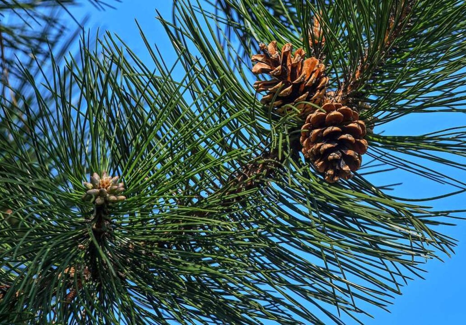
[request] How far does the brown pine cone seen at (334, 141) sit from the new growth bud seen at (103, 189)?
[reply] 7.7 inches
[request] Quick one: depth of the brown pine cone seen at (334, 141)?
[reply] 30.8 inches
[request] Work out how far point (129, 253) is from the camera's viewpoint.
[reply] 30.2 inches
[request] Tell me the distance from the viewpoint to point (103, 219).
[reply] 29.5 inches
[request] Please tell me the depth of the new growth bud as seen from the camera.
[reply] 29.0 inches
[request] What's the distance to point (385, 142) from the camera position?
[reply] 32.4 inches
